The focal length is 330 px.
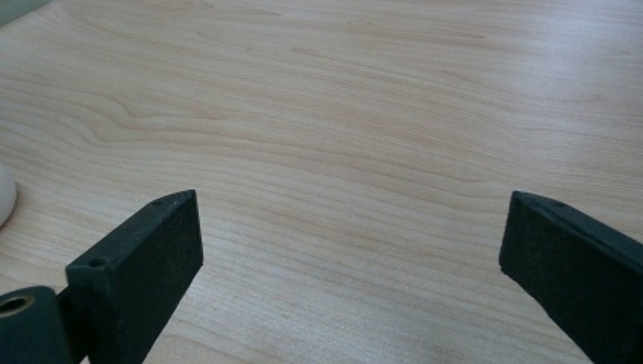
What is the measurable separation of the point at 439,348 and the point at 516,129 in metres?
0.136

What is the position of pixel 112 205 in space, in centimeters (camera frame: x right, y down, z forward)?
(-10.8, 1.2, 17.1)

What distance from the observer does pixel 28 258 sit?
15.3cm

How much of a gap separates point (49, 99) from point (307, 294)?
236 millimetres

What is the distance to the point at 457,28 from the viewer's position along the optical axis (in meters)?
0.268

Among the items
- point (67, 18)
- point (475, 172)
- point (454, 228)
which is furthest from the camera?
point (67, 18)

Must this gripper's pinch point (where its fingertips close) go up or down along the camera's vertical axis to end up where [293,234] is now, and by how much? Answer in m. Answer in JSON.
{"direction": "down", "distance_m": 0.018}

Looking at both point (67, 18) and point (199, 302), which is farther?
point (67, 18)

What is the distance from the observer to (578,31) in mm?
257

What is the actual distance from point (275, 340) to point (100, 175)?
13.8cm

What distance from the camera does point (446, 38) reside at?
0.849ft

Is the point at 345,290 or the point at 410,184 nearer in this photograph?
the point at 345,290

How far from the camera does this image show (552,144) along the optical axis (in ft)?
0.601

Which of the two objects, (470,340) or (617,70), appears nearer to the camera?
(470,340)

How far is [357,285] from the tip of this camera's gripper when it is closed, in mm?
46

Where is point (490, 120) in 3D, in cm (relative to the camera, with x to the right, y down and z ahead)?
(10.2, -3.7, 19.8)

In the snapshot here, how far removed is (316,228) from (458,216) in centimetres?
6.8

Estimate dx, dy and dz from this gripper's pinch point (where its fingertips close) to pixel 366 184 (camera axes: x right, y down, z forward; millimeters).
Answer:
(15, -5, 59)

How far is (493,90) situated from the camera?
21.5 cm

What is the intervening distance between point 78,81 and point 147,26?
0.286 ft

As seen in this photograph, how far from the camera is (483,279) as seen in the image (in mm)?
137

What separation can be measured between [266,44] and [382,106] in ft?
0.389

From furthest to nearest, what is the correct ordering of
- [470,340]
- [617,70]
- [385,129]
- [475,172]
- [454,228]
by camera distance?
[617,70] > [385,129] > [475,172] > [454,228] > [470,340]

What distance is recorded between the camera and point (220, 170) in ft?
0.598

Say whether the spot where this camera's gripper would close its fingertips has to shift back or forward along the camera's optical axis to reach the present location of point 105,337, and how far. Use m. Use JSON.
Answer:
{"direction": "back", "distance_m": 0.052}

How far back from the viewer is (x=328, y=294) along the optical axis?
0.136 meters

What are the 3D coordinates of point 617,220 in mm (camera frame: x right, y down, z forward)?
(137, 18, 151)
